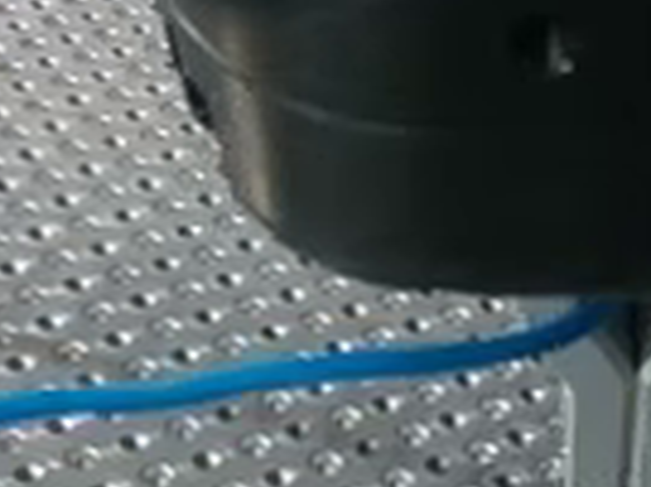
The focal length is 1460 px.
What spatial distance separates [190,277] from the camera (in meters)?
0.464

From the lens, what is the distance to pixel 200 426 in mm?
410

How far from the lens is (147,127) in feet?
1.745

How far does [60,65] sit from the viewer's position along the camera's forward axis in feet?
1.842

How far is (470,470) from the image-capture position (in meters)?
0.403

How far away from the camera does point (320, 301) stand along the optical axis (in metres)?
0.460

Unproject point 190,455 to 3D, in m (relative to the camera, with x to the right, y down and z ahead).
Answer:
(-0.036, 0.057, 0.399)

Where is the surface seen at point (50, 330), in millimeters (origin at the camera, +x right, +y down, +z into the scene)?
(-79, 26, 439)

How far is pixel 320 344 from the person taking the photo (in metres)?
0.442

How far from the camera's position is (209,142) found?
52.9cm
